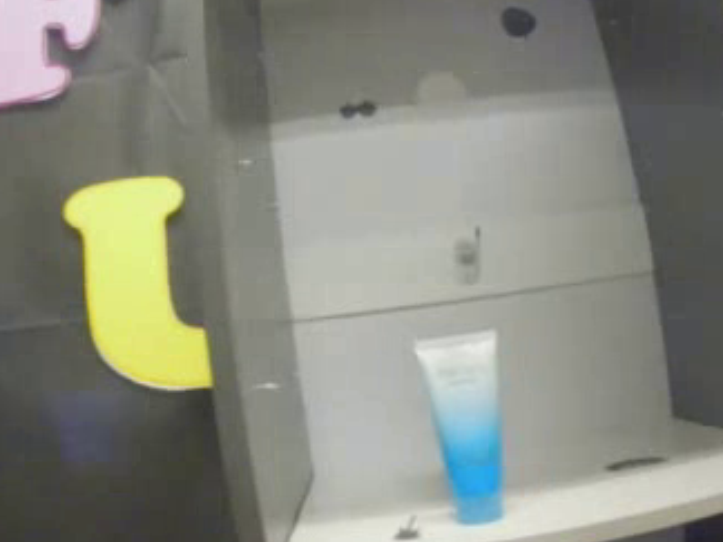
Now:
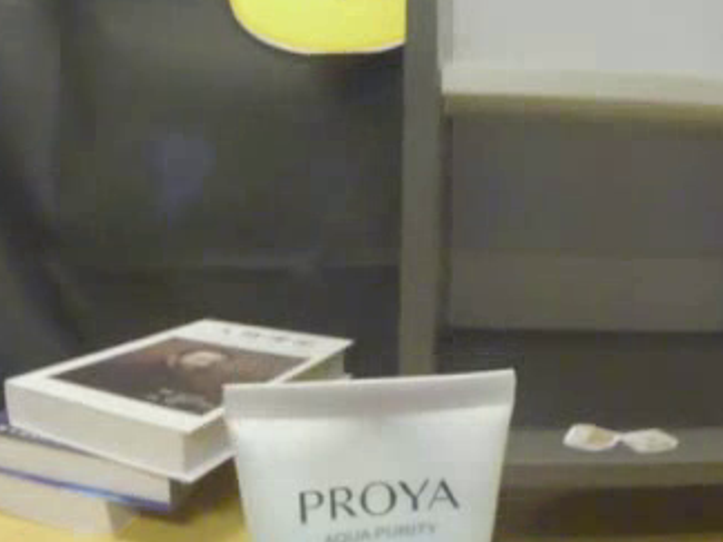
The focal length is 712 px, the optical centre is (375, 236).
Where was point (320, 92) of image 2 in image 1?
[192, 417]
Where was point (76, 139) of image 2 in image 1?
out of view
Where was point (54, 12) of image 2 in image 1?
out of view
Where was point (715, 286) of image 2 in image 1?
out of view
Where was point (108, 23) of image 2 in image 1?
out of view
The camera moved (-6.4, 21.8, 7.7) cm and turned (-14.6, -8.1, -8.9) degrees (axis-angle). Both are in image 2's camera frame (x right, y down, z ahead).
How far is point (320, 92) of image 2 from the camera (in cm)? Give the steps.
Match in image 1: (192, 417)
Lens distortion: too large to triangulate
Depth ≈ 91.0 cm
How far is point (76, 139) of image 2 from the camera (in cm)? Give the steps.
Match in image 1: out of view, so can't triangulate
Depth ≈ 95.3 cm
